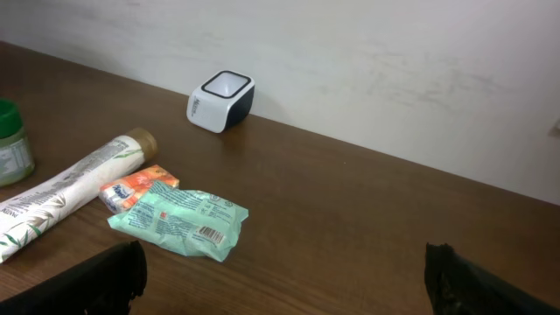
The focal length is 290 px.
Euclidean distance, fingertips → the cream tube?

29.1 cm

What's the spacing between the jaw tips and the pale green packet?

21.8 cm

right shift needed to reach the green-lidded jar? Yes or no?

no

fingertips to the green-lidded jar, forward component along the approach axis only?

21.4 cm

